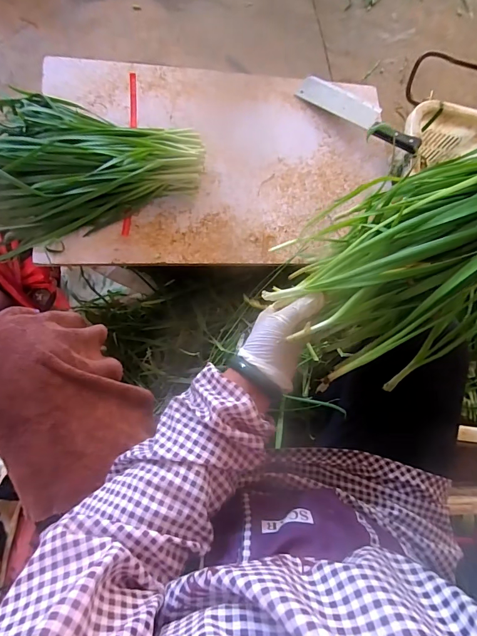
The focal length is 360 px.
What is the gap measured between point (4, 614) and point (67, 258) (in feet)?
1.57

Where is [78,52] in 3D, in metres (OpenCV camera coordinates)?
(-0.478, -0.793, 1.070)

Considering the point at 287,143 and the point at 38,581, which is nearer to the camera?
the point at 38,581

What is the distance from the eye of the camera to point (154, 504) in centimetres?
31.7

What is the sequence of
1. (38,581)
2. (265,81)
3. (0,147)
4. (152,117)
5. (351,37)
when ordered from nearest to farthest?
1. (38,581)
2. (0,147)
3. (152,117)
4. (265,81)
5. (351,37)

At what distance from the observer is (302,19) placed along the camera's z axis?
1.20m

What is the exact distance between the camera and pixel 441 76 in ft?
3.92

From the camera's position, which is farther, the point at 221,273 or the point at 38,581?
the point at 221,273

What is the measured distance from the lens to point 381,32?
122.1cm

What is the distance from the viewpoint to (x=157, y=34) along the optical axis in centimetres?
109.2

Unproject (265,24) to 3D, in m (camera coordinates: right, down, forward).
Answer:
(0.088, -0.973, 1.187)

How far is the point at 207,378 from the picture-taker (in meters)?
0.37

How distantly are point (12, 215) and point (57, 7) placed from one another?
954mm

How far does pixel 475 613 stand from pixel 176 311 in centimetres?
64.2

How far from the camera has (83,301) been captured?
0.81 meters

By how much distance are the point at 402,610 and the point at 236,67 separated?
4.392 feet

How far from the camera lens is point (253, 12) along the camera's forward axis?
1.20 metres

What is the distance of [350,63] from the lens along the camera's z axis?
1191mm

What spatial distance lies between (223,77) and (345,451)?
0.76m

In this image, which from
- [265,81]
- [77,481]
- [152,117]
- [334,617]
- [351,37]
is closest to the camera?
[334,617]

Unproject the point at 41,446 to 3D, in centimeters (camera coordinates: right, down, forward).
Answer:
(-20.2, 13.2, 36.7)

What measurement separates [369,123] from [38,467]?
79.0 centimetres

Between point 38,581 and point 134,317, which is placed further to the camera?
point 134,317
